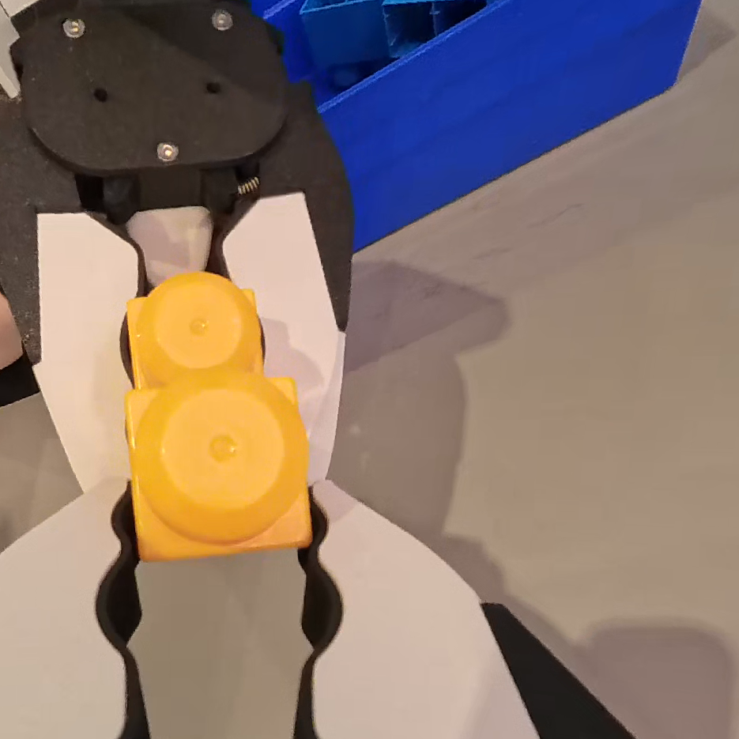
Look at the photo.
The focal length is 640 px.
Of the point at (704, 159) and the point at (249, 723), which sits deeper in the scene? Return JSON.
Answer:
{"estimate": "point at (704, 159)"}
distance from camera to the point at (363, 401) in centimeters? Return JSON.
Answer:
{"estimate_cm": 36.1}
Tell me the distance from the camera to the point at (73, 55). [centimeters] Return JSON.
Answer:
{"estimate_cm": 18.0}
For this image, is the camera closer to the point at (40, 488) or not, when compared with the point at (320, 457)? Return JSON.
Answer:
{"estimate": false}
The point at (732, 298) closer than 80 cm to the lens? Return JSON.
Answer:
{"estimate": true}
